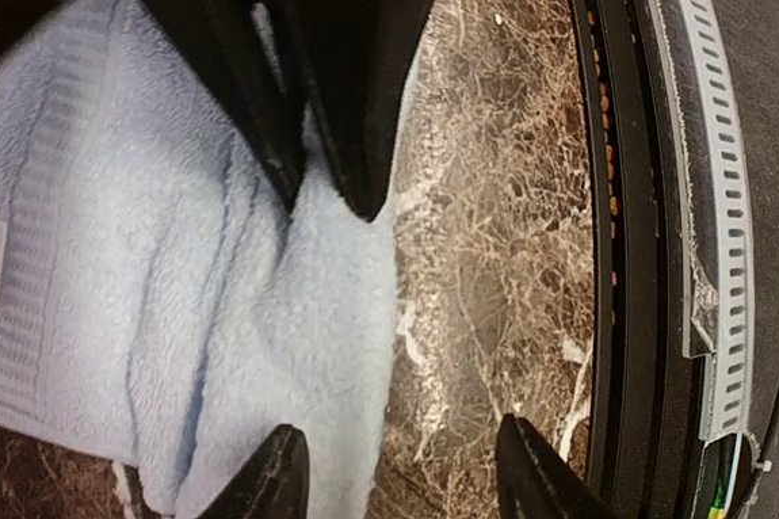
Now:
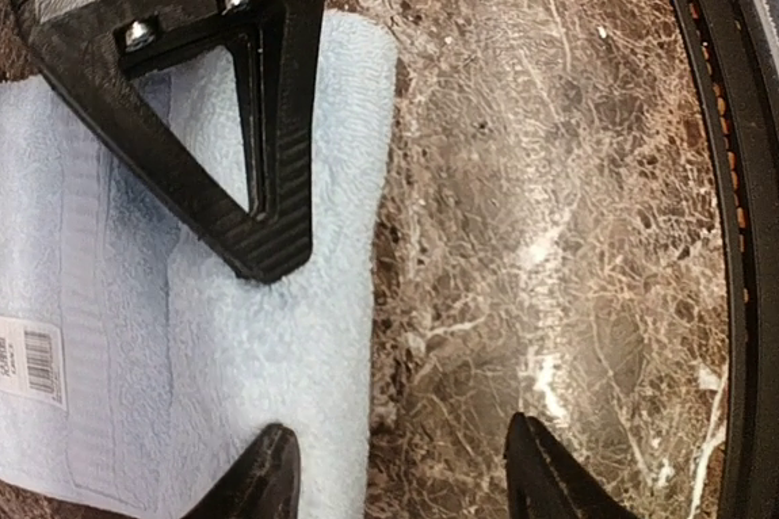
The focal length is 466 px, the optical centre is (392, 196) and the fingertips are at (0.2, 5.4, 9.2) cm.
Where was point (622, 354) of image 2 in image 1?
[485, 311]
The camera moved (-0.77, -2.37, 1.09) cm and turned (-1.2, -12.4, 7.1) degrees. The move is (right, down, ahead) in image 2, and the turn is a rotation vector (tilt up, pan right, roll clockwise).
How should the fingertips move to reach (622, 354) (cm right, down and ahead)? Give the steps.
In image 1: (485, 311)
Lens distortion: too large to triangulate
Estimated depth ≈ 14.6 cm
Right of the camera ≈ 8.2 cm
Down from the camera ≈ 5.6 cm
From the fingertips = (right, down, depth) - fingertips = (8.2, 5.6, 14.6) - (0.2, 5.4, 9.2) = (8.0, 0.2, 5.4) cm
Would the fingertips close on that exact spot? no
